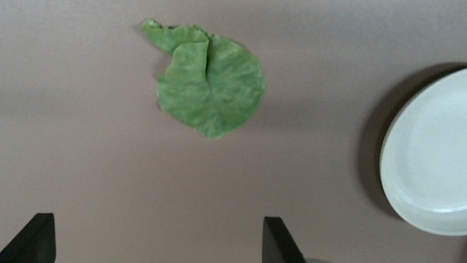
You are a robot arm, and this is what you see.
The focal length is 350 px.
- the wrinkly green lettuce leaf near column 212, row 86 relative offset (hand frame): Right: 4.2 cm; up: 5.8 cm; forward: 21.5 cm.
